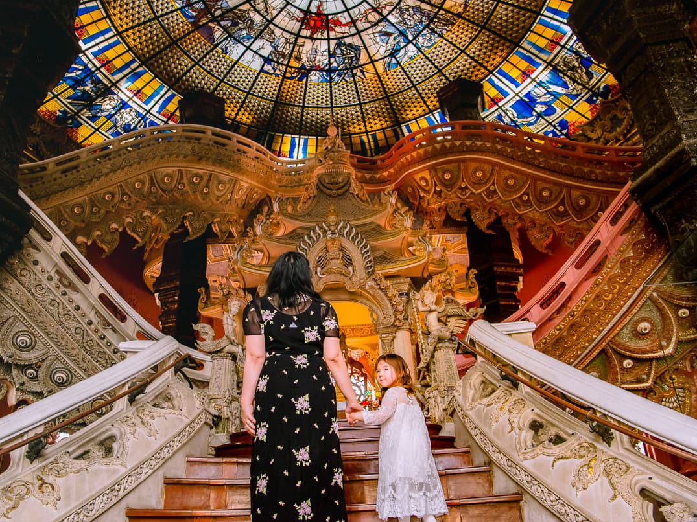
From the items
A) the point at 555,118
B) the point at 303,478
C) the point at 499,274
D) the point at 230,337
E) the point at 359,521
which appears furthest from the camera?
the point at 555,118

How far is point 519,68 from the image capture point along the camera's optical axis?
506 inches

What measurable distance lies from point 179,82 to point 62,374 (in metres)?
10.2

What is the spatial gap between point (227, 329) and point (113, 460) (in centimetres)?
200

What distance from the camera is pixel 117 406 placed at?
3.22 m

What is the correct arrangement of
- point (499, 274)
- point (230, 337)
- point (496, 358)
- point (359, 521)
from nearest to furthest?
1. point (359, 521)
2. point (496, 358)
3. point (230, 337)
4. point (499, 274)

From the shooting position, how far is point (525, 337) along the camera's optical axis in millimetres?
4076

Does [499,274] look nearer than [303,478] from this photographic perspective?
No

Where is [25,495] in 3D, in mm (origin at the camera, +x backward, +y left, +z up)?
(-2369, 1604, -1164)

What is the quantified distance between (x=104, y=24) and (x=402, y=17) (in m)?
7.35

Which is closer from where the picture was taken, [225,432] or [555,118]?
[225,432]

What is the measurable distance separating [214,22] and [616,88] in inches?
390

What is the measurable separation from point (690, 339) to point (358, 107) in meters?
11.4

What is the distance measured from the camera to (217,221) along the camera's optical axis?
10.2 m

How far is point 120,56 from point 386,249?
28.9 feet

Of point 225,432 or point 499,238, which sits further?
point 499,238

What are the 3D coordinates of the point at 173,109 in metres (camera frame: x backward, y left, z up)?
(-13.09, 4.75, 4.11)

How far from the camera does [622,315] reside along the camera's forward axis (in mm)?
5687

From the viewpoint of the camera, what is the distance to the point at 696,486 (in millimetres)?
2126

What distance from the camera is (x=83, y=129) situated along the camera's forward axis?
1142cm

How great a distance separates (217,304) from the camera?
7835 millimetres

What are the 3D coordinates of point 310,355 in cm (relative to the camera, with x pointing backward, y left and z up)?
(-245, 19, -48)

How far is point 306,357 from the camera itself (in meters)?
2.43
